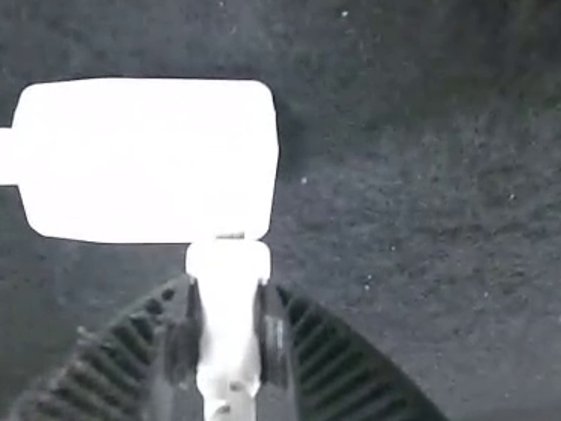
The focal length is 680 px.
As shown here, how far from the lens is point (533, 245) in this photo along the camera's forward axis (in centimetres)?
17.5

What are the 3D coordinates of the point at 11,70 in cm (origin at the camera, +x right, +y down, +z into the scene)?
(-5.2, -2.7, 13.1)

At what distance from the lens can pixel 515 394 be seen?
0.228 metres

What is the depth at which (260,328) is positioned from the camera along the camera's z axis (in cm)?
12.5

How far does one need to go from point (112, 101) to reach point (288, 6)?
1.48 inches

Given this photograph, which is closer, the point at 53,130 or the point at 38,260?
the point at 53,130

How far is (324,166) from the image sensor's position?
0.153 meters

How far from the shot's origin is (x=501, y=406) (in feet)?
0.764

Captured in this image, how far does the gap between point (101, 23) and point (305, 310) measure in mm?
64

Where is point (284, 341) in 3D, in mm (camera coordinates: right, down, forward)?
(1, 22, 114)

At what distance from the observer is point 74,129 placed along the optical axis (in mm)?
128

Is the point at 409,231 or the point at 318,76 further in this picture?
the point at 409,231

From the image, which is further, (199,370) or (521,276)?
(521,276)

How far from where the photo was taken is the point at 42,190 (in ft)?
0.434

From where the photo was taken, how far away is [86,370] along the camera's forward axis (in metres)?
0.097

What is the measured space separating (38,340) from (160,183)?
0.088 m

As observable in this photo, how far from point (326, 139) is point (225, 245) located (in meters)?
0.035
